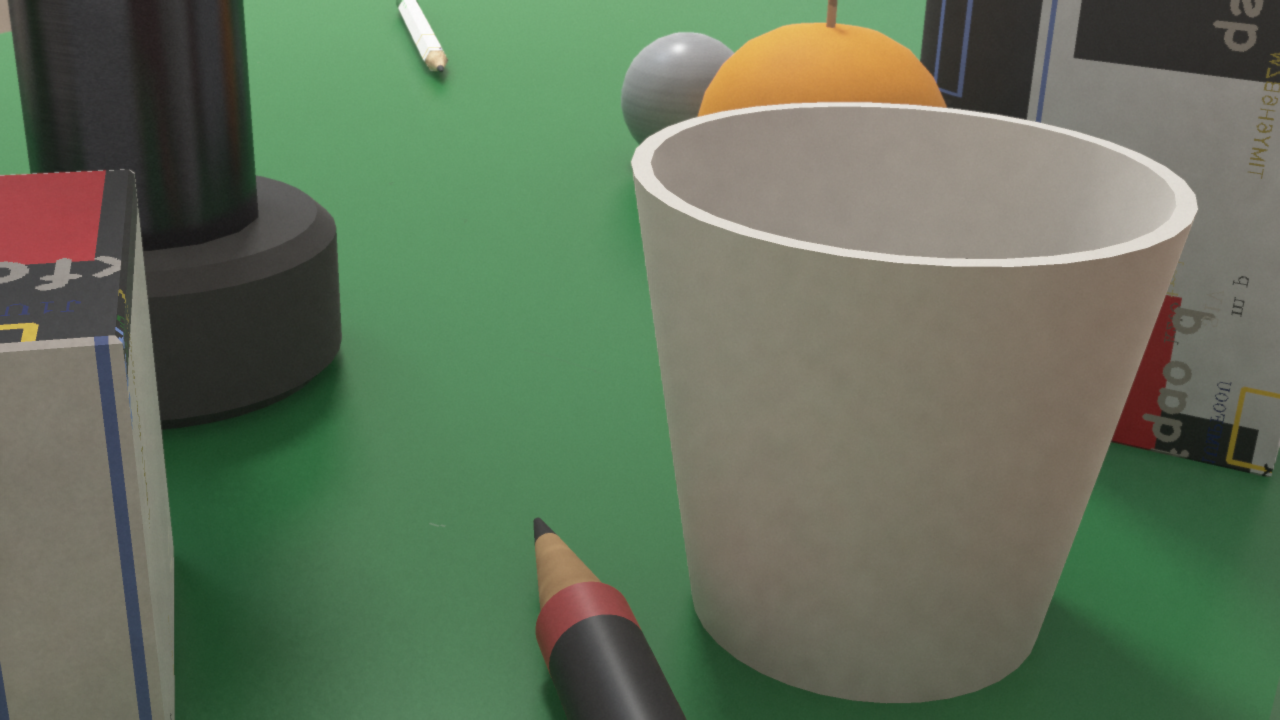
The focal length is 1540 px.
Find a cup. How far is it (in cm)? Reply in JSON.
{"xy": [893, 383], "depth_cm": 20.9}
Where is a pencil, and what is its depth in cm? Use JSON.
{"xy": [422, 35], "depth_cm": 64.0}
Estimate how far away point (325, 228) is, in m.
0.340
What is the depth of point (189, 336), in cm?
31.1
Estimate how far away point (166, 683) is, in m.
0.218
